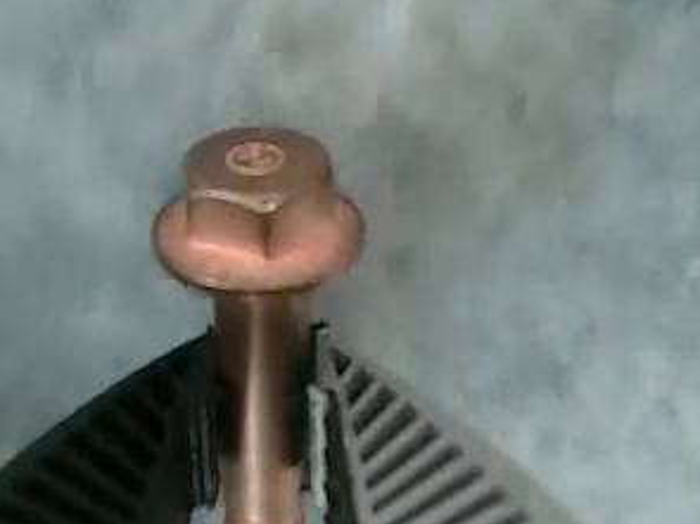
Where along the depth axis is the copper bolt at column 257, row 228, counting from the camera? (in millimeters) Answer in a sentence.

In this image, the depth of the copper bolt at column 257, row 228 is roughly 104 mm.

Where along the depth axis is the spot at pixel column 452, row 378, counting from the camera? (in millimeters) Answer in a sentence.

In this image, the depth of the spot at pixel column 452, row 378 is roughly 149 mm.

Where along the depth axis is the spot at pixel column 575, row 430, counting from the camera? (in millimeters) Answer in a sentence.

In this image, the depth of the spot at pixel column 575, row 430 is roughly 162 mm.

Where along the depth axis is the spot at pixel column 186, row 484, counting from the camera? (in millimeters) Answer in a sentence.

In this image, the depth of the spot at pixel column 186, row 484 is roughly 116 mm.

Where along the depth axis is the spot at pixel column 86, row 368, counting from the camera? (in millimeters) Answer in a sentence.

In this image, the depth of the spot at pixel column 86, row 368 is roughly 132 mm.

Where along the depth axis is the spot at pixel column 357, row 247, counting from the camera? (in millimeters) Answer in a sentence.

In this image, the depth of the spot at pixel column 357, row 247 is roughly 112 mm.

